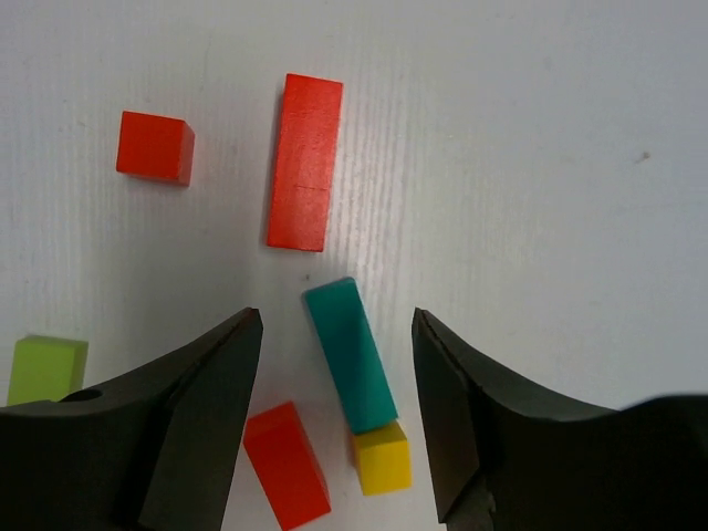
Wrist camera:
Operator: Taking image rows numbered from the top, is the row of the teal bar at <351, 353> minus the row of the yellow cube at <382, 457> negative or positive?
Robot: Negative
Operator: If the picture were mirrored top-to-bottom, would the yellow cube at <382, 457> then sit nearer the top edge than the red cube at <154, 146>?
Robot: Yes
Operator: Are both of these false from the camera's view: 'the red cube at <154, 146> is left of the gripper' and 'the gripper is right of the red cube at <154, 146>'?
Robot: No
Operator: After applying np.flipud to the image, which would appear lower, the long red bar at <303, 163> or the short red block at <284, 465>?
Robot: The long red bar
